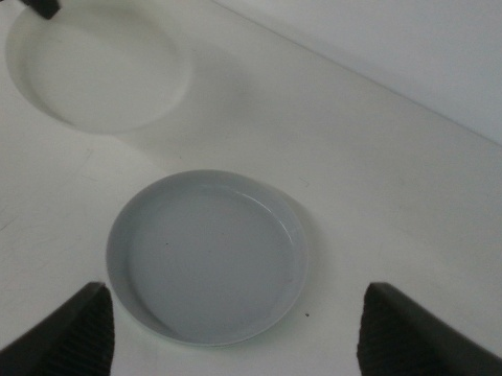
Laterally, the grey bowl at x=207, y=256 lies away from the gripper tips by 0.013m left.
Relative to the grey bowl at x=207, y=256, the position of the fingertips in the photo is lower.
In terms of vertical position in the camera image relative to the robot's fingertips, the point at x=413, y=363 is further down.
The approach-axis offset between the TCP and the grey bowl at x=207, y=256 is 0.293m.
